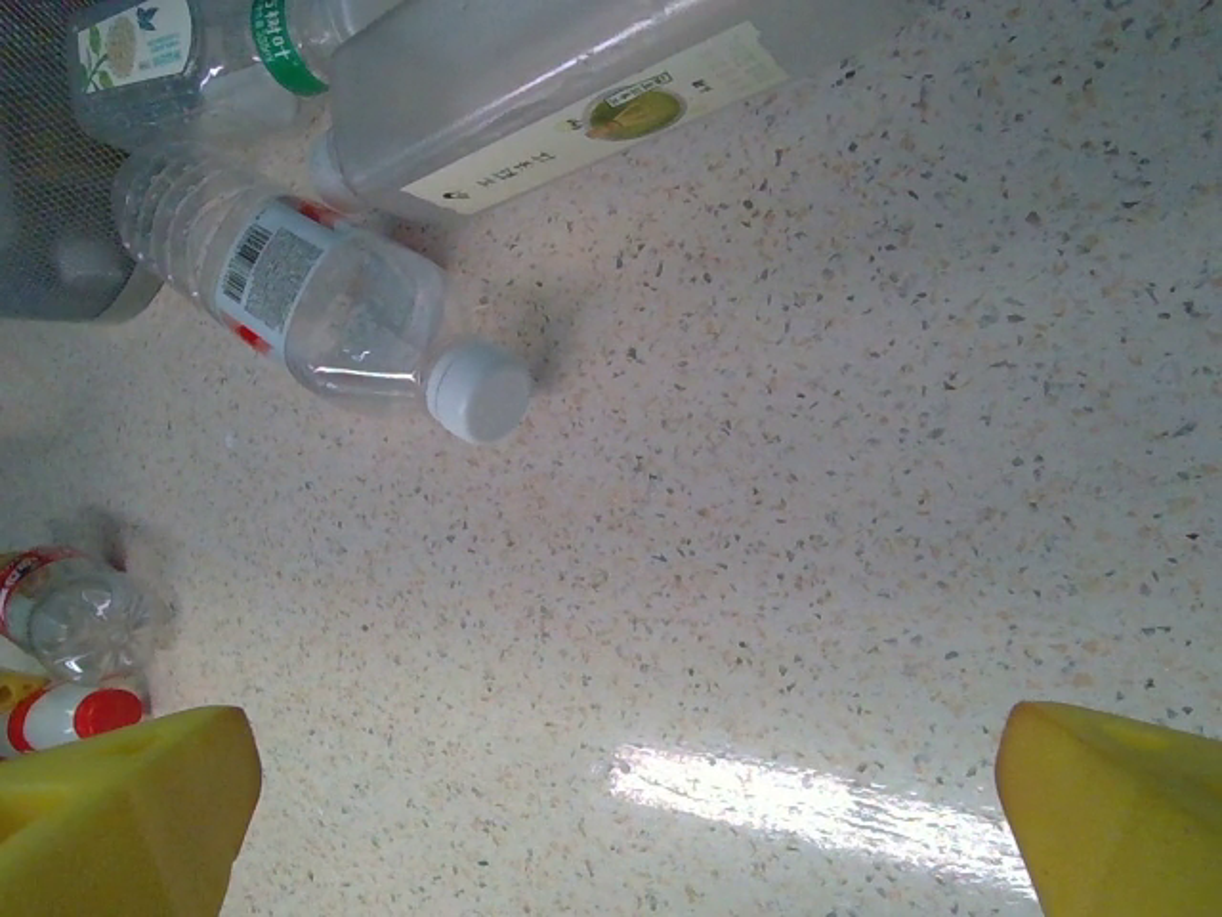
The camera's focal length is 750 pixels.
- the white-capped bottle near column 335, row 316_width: 5.4 cm.
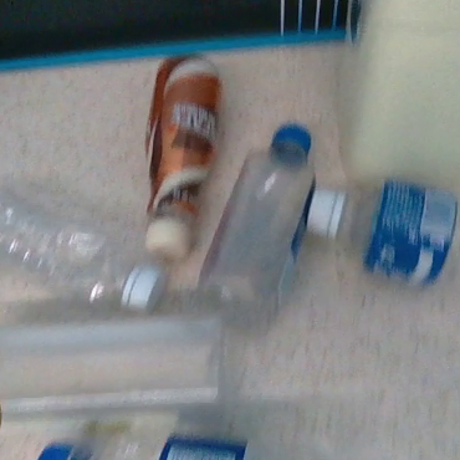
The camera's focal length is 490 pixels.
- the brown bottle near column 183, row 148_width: 5.1 cm.
